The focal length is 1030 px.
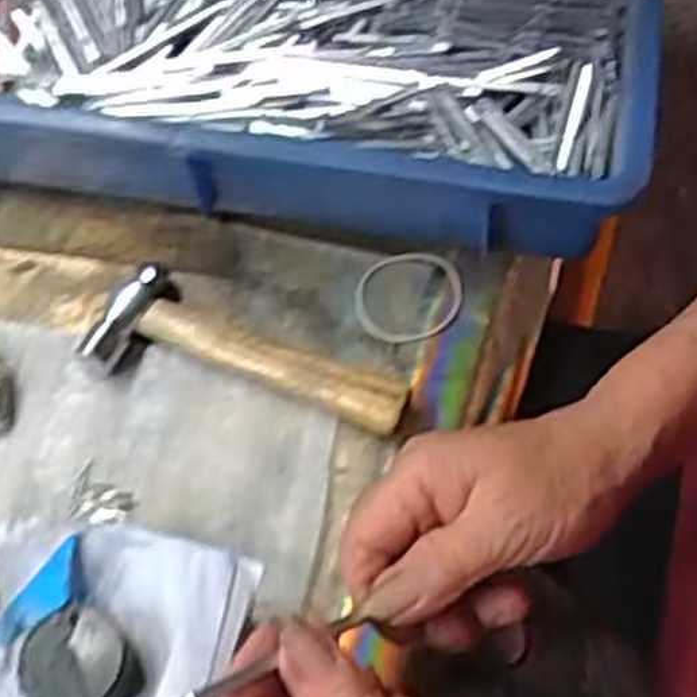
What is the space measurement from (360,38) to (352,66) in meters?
0.022

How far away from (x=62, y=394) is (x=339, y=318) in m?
0.136

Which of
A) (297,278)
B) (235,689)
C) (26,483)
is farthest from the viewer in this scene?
(297,278)

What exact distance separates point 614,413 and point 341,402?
5.84 inches

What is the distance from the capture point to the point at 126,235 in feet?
1.781

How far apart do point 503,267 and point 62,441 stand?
233mm

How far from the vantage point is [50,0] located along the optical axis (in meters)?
0.600

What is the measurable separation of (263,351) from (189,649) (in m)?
0.143

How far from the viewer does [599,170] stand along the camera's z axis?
1.645 feet

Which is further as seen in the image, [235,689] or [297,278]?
[297,278]

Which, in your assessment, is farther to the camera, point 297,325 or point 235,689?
point 297,325

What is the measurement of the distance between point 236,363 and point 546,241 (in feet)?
0.526

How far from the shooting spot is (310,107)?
52.7 cm

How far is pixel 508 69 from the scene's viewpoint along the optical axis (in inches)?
20.44

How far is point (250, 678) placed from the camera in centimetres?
32.1

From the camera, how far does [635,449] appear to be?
35.4cm

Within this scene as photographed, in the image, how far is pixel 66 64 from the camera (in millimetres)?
577

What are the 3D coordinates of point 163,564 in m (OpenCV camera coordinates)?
(-0.072, 0.085, 0.418)

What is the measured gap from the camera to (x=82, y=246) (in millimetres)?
539

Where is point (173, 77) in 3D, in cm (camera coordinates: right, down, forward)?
(-9.3, -14.5, 55.2)

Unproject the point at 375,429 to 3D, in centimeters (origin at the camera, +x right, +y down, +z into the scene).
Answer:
(1.3, 3.7, 47.8)

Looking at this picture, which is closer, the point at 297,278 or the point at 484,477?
the point at 484,477

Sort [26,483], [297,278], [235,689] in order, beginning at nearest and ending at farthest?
[235,689]
[26,483]
[297,278]
